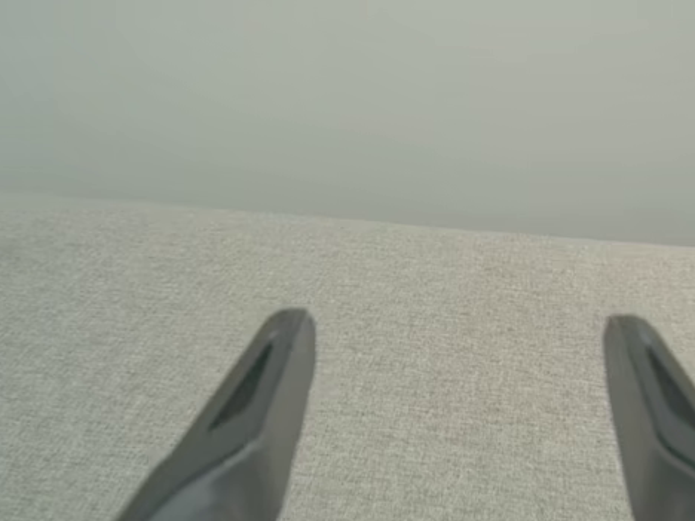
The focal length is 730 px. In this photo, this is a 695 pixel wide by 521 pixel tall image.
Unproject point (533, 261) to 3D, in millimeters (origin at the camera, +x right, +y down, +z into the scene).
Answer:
(111, 1, 425)

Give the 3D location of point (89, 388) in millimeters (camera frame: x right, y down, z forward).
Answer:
(-114, 57, 340)

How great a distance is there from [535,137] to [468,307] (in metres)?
0.316

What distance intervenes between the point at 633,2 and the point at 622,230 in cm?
21.1

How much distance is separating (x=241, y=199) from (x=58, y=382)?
1.441 ft

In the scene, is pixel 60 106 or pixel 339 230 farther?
pixel 60 106

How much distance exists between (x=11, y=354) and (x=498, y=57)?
443 mm

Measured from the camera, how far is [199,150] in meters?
0.754

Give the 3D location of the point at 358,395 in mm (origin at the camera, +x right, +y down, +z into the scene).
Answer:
(5, 60, 325)

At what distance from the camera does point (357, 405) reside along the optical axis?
0.320 m

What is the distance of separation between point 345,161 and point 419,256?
0.967 feet

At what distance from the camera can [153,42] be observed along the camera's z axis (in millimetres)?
703

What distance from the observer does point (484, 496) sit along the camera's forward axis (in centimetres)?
27.3

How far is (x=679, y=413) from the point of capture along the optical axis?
0.082 m

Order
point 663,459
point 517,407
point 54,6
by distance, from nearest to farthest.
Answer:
point 663,459 → point 517,407 → point 54,6

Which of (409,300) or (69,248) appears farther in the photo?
(69,248)

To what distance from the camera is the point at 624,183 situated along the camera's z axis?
0.644 m

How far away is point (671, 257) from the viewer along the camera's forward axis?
0.426 m

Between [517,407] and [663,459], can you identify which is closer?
[663,459]

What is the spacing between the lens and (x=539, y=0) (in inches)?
22.99

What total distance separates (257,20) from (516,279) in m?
0.381

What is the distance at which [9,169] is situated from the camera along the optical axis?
844mm

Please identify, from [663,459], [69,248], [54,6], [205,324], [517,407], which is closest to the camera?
[663,459]
